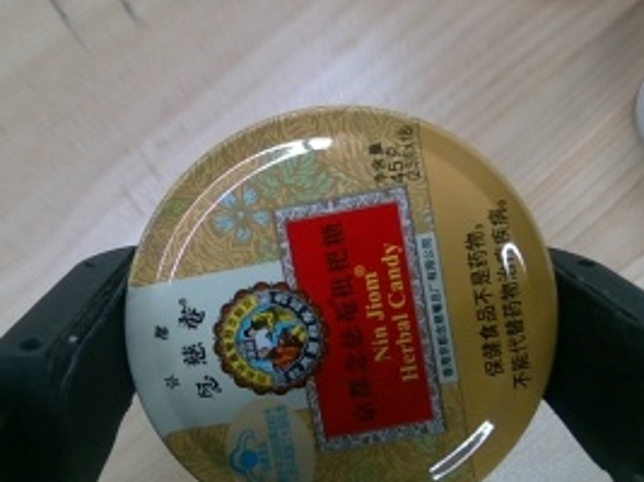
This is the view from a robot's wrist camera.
How much farther off is point 290,68 than point 20,353? Give it in centimetres. A rough figure will do. Format: JSON
Answer: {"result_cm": 13}
Distance from point 20,353 to point 452,61? Give it in centimetres. A rough figure will do. Format: JSON
Answer: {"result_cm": 17}
Camera distance of point 452,61? Give it in centimetres. A rough figure will do. Format: JSON
Answer: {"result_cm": 19}
Tell me how far it is between point 302,328 and point 406,61. Give it in centimetres. A rough figure will do. Format: JSON
Answer: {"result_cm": 14}
Give the depth of point 302,328 relative to the camera. Give it in centimetres. A rough figure will do. Format: JSON
Answer: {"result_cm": 8}
